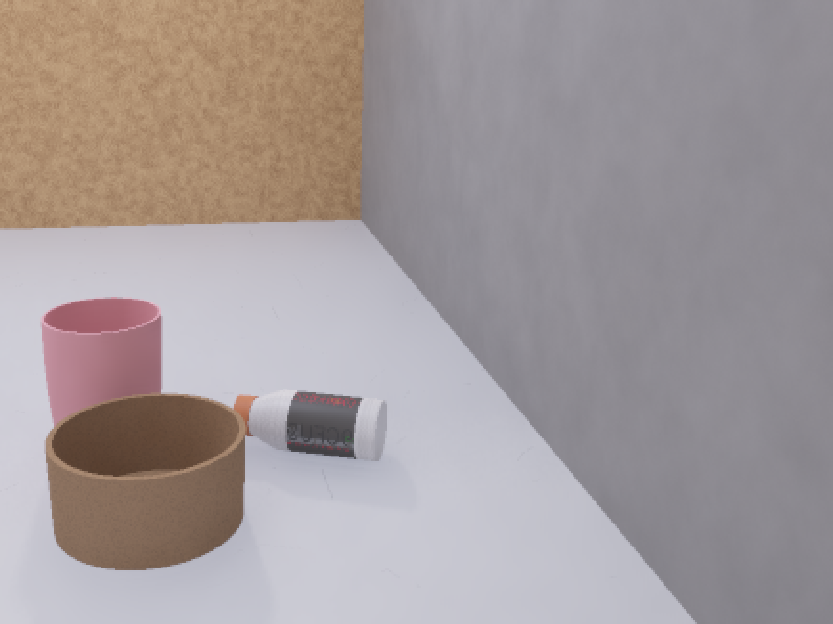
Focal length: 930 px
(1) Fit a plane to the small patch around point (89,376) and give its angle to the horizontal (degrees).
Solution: 88
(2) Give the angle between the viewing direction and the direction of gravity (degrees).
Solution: 72
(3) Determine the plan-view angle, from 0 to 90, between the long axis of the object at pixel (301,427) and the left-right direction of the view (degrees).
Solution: 10
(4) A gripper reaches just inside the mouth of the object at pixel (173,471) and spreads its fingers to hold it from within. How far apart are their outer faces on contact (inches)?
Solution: 5
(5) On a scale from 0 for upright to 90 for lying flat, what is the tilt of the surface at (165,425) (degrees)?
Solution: 2
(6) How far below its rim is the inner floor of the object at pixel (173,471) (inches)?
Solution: 2
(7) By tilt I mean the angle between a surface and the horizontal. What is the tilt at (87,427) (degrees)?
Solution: 88
